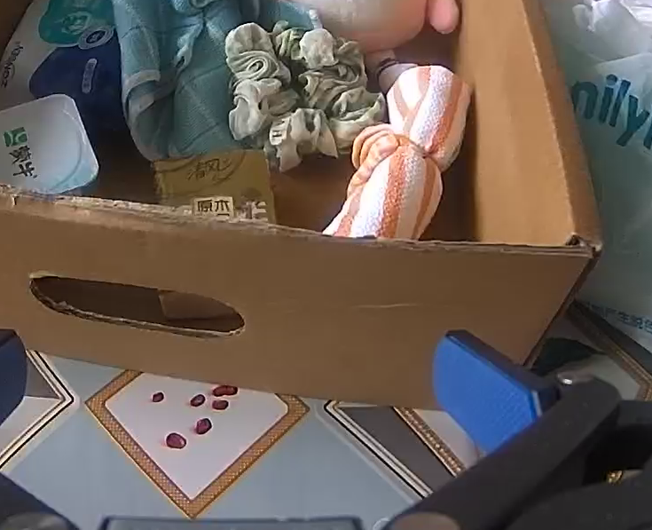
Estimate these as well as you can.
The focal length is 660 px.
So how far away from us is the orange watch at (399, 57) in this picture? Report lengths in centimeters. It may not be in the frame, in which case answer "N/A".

N/A

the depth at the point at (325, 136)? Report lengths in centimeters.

~32.7 cm

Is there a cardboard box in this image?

yes

